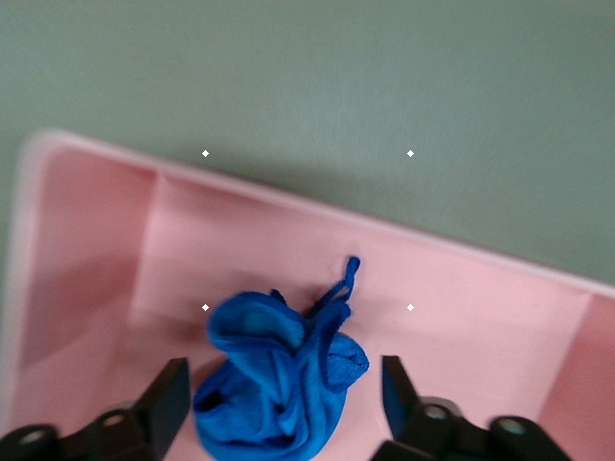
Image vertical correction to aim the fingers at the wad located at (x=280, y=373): Down
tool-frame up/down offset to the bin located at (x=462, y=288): 1.2 cm up
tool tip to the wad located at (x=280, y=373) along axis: 3.5 cm
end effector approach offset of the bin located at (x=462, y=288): 8.4 cm
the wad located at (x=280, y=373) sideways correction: 0.4 cm to the left
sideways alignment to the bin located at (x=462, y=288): 11.4 cm to the right
